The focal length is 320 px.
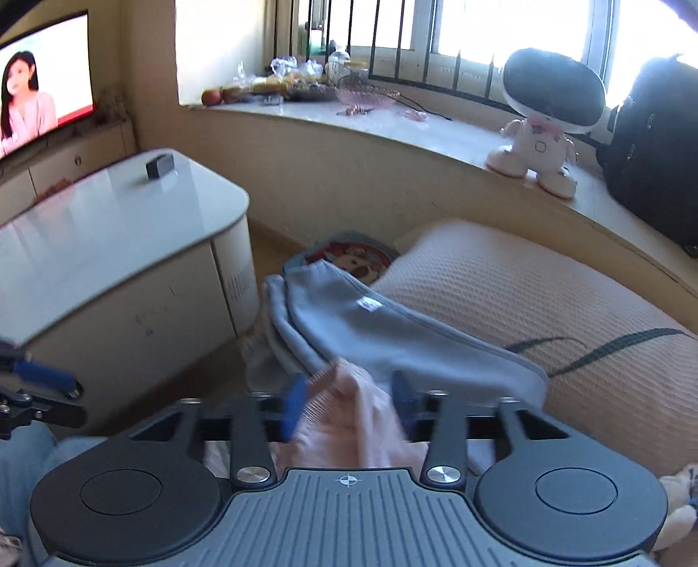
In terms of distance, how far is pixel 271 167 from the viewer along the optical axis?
94.7 centimetres

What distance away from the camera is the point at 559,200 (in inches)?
19.98

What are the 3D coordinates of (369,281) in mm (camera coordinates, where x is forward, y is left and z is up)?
(732, -41, 45)

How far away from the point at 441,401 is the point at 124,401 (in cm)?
60.8

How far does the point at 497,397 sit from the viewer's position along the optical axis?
27.1 centimetres

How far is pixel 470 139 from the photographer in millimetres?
747

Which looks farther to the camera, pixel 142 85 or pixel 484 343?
pixel 142 85

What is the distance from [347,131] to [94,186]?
0.681 metres

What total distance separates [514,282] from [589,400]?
7.23 inches

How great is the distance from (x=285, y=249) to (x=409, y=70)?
82.8 centimetres

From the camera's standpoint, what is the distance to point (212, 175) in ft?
2.030

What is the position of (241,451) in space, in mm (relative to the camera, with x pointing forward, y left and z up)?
(63, 24, -33)

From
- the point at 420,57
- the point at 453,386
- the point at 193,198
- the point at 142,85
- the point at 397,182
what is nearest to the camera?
the point at 453,386

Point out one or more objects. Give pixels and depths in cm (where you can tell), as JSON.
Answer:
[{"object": "beige quilted bed", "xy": [545, 305], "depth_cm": 36.4}, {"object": "window ledge", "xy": [393, 135]}, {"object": "pink garment", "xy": [349, 419]}, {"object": "grey-blue garment", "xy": [393, 327], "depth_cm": 35.0}, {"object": "white cabinet", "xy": [109, 244], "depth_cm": 43.5}]

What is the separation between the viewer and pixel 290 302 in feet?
1.122

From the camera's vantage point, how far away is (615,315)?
34.3 cm

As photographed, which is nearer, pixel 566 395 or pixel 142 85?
pixel 566 395

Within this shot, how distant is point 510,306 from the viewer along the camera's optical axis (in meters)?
0.371
